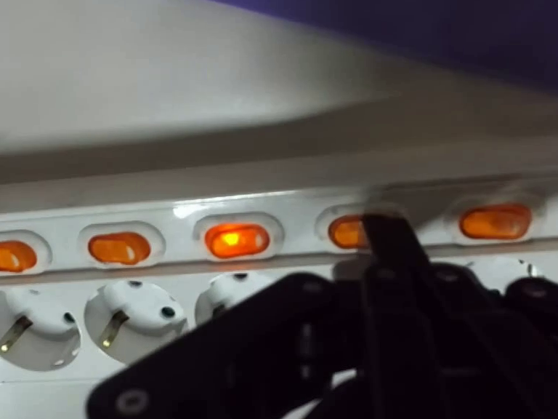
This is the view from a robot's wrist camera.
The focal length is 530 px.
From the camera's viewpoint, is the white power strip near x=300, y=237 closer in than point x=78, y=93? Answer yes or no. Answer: Yes.
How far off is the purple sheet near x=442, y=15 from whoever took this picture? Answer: 17.8cm.
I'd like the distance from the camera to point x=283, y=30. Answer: 18.4cm.
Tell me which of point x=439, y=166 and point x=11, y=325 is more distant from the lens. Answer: Point x=11, y=325.
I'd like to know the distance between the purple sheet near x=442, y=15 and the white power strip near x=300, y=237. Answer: 8.9cm.
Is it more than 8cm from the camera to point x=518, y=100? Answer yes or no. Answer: Yes.
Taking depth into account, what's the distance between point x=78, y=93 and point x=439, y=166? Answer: 13.4cm.
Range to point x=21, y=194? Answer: 19.3cm.
